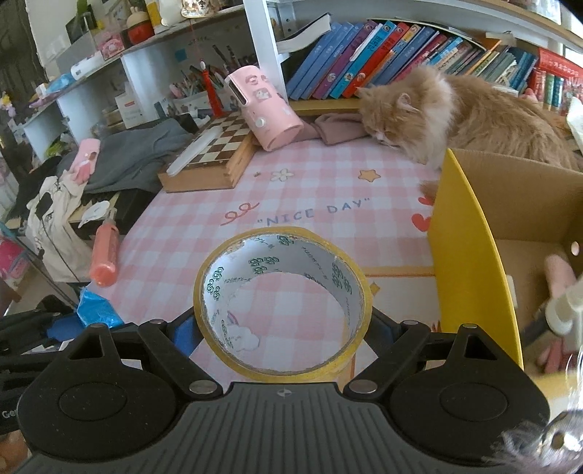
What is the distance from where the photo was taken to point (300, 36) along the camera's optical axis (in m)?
0.43

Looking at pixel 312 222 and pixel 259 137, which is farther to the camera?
pixel 259 137

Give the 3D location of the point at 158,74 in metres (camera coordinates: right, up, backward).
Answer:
(-0.383, 0.520, -0.660)

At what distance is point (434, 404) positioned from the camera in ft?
0.15

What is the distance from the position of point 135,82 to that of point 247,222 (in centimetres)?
59.9

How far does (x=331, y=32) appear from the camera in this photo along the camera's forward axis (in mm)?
449

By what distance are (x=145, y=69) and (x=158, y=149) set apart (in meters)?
0.38

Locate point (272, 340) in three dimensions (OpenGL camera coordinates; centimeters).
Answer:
(-0.9, -9.0, -24.4)

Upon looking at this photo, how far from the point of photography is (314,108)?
53.9 centimetres

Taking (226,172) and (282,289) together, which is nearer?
(282,289)

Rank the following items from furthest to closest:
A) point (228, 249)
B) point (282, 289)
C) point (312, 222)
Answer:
point (312, 222)
point (282, 289)
point (228, 249)

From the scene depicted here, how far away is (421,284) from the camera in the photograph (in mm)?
252

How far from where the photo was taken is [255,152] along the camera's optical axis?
50.7 cm

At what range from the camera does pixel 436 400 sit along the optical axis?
0.05 meters

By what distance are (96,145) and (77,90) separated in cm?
42.6

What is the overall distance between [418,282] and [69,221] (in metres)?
0.67

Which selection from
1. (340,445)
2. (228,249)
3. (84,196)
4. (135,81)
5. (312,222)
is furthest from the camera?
(135,81)

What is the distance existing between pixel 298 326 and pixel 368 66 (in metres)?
0.55

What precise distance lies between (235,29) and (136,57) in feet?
0.98

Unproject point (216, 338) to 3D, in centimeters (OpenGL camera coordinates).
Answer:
(-2.7, -3.8, -10.4)

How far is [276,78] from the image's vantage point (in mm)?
473

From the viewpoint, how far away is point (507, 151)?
0.832 ft

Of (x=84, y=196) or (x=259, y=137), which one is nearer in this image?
(x=259, y=137)
